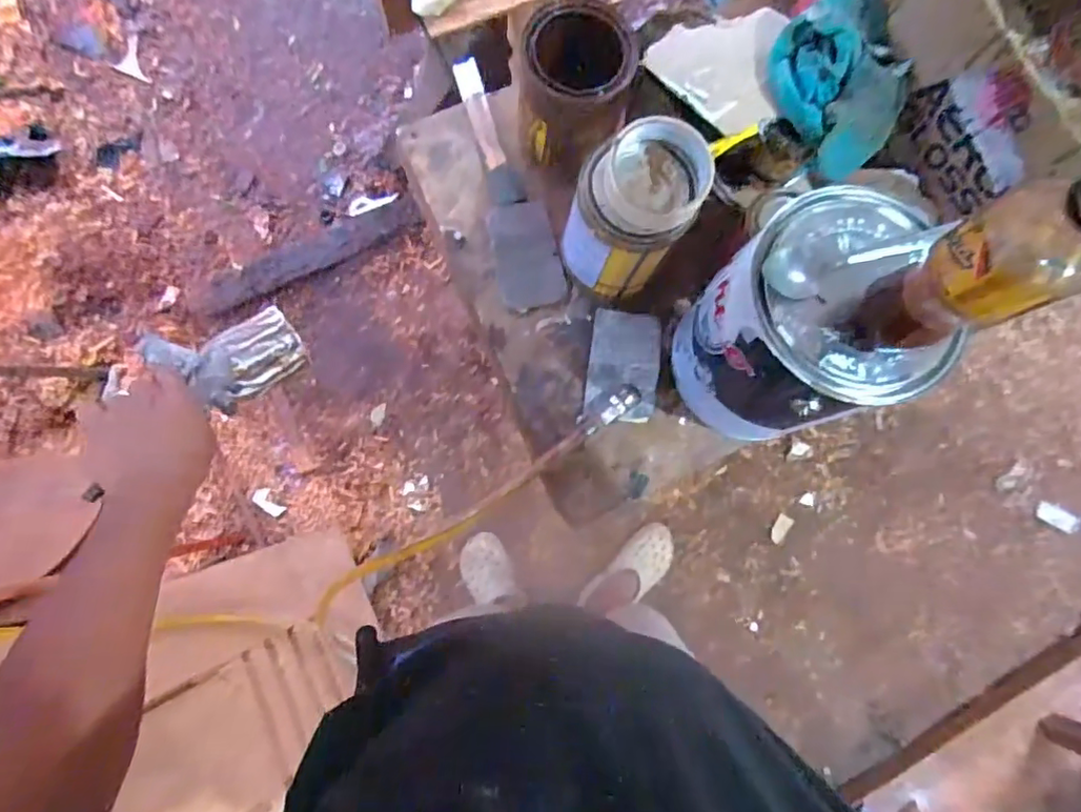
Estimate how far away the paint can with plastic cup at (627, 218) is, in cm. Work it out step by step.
Opposite edges: (692, 126), (573, 280)
True span parallel to the image plane ≈ 18.0 cm
Span in pixels = √((692 - 573)² + (280 - 126)²) = 195 px
Focal length ≈ 590 px
Depth = focal length × true span / span in pixels = 590 × 18.0 / 195 = 54.5 cm
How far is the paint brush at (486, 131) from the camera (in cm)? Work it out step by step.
Opposite edges: (462, 59), (510, 205)
True span parallel to the image plane ≈ 16.7 cm
Span in pixels = √((510 - 462)² + (205 - 59)²) = 154 px
Depth = focal length × true span / span in pixels = 590 × 16.7 / 154 = 64.0 cm
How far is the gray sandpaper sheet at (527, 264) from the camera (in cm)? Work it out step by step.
Opposite edges: (512, 203), (540, 308)
True span parallel to the image plane ≈ 11.6 cm
Span in pixels = √((540 - 512)² + (308 - 203)²) = 109 px
Depth = focal length × true span / span in pixels = 590 × 11.6 / 109 = 62.8 cm
